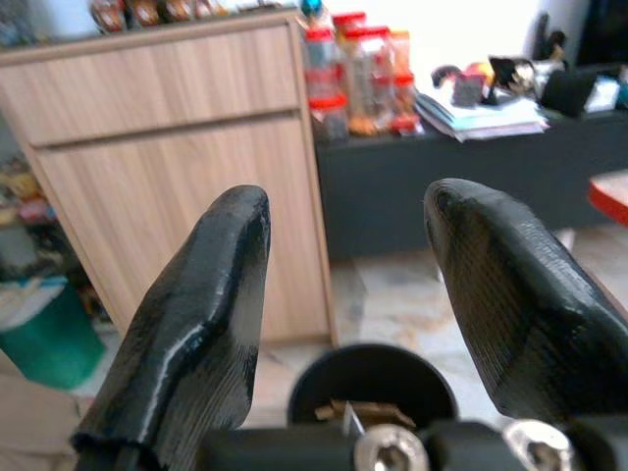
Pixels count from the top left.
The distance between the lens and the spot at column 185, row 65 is 73 centimeters.
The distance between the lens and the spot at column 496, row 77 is 117 centimeters.
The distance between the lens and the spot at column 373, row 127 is 103 centimeters.
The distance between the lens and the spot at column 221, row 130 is 80 centimeters.
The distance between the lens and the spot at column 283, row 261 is 96 centimeters.
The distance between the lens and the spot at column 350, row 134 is 104 centimeters.
